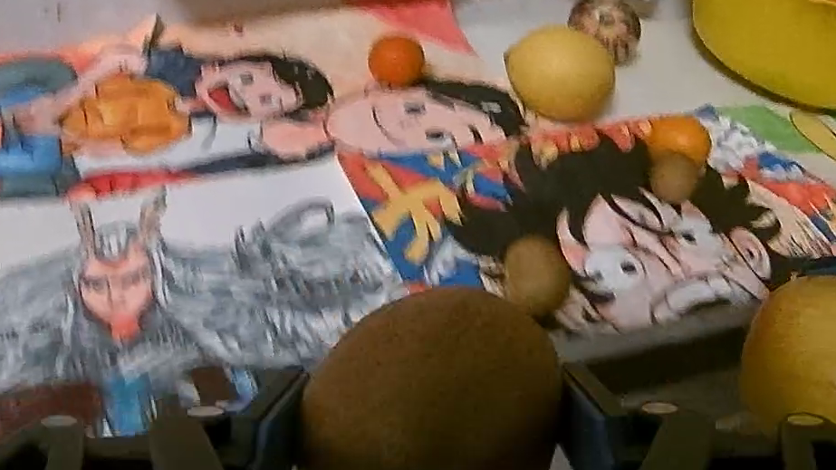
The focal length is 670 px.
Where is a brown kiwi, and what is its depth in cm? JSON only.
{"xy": [427, 420], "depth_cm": 12.3}
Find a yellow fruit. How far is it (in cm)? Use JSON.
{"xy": [830, 350], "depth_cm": 14.7}
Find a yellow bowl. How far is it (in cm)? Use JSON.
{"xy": [799, 48], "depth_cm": 41.2}
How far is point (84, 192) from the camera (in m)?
0.279
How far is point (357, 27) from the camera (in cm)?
43.1
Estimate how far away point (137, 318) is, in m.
0.227
